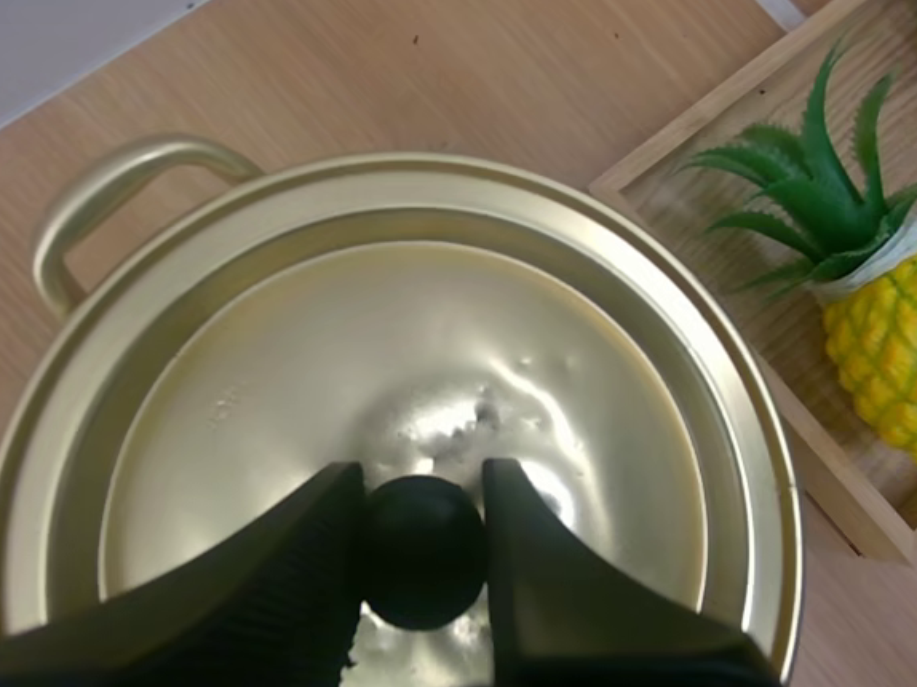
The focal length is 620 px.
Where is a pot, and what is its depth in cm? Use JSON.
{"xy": [396, 313], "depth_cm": 14.2}
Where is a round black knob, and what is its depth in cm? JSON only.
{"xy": [411, 598], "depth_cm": 11.7}
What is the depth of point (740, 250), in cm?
22.6
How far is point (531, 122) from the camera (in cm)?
23.7
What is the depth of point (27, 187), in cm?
21.4
